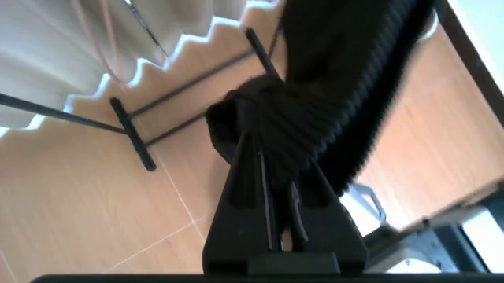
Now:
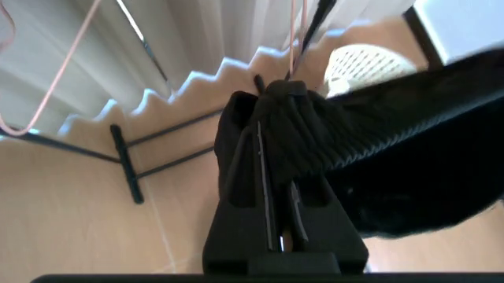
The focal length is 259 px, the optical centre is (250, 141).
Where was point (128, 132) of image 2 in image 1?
[129, 104]
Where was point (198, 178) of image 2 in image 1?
[204, 140]
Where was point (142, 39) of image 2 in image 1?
[130, 4]
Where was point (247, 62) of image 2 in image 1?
[238, 19]
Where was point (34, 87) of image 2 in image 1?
[29, 66]
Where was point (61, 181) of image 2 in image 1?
[73, 159]
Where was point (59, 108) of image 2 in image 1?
[57, 90]
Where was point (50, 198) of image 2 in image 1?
[67, 176]
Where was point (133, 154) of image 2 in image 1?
[137, 124]
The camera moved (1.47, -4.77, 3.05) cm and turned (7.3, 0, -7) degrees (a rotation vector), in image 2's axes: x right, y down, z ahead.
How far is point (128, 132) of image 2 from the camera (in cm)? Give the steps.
Same point in image 1: (129, 104)
Lens distortion: small
Corrected for the turn = (129, 104) rotated by (-7.3, 0, 7) degrees = (134, 123)
Parallax in y = 123 - 132 = -9 px, too small to triangulate
Estimated depth ≈ 126.2 cm
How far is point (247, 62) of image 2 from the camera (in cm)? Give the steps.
Same point in image 1: (238, 19)
Lens distortion: small
Corrected for the turn = (238, 19) rotated by (-7.3, 0, 7) degrees = (251, 57)
Parallax in y = 57 - 62 = -5 px, too small to triangulate
Estimated depth ≈ 132.9 cm
